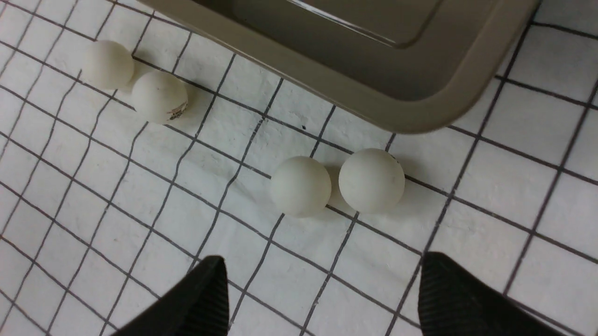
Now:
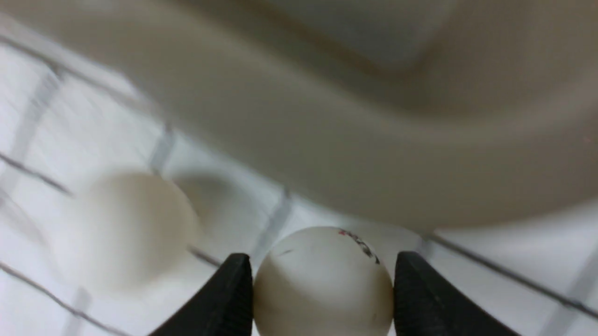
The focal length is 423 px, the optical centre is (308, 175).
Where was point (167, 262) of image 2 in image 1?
[315, 190]
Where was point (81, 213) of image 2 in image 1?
[280, 168]
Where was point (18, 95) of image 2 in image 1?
[242, 127]
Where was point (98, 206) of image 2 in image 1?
[287, 165]
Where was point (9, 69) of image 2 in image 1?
[239, 115]
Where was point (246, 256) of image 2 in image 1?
on the gripper
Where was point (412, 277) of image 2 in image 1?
on the gripper
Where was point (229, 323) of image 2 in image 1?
on the gripper
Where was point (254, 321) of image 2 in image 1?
on the gripper
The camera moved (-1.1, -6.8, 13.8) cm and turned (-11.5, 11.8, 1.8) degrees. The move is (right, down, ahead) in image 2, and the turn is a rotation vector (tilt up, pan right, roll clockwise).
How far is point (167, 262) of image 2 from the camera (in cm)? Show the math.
Same point in image 1: (315, 190)
Lens distortion: small
Without the rotation = (315, 190) rotated by (11.5, -11.8, -1.8) degrees = (225, 105)
Parallax in y = 105 − 262 = -157 px
Pixels from centre = 105 − 175 = -70 px
Depth = (focal length × move down − pixels from centre × move ahead) ÷ parallax = (423 × (-6.8) − (-70) × 13.8) ÷ (-157) = (-2876.4 − (-966)) ÷ (-157) = -1910.4 ÷ (-157) = 12.2 cm
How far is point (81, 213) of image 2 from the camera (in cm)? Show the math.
Same point in image 1: (280, 168)
Lens distortion: small
Without the rotation = (280, 168) rotated by (11.5, -11.8, -1.8) degrees = (186, 82)
Parallax in y = 82 − 213 = -131 px
Pixels from centre = 82 − 175 = -93 px
Depth = (focal length × move down − pixels from centre × move ahead) ÷ parallax = (423 × (-6.8) − (-93) × 13.8) ÷ (-131) = (-2876.4 − (-1283.4)) ÷ (-131) = -1593 ÷ (-131) = 12.2 cm
